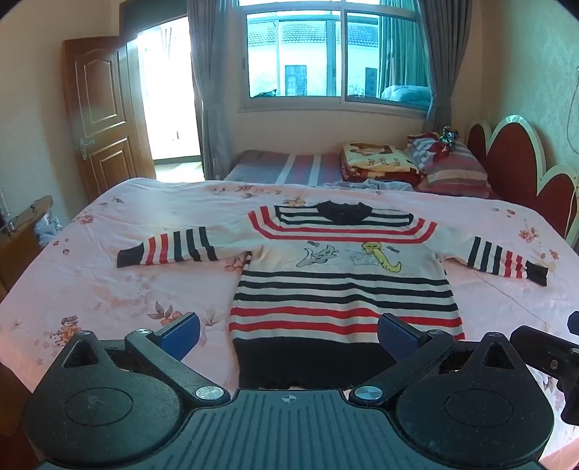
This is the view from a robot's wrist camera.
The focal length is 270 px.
<question>Pixel [480, 177]: less than 0.92 m from camera? True or false?</question>
<answer>False.</answer>
<question>Need to know if pixel [67, 322] is further from the camera than pixel [308, 396]. True or false?</question>
<answer>True.</answer>
<question>the depth at pixel [65, 205]? In meters, please.</question>
<answer>1.61</answer>
<question>Work out how far pixel [393, 148] is from the camera's viewpoint. In meters, please.</question>
<answer>1.85</answer>
<question>Camera-to-pixel [140, 162] range? In meters, please.</question>
<answer>2.36</answer>
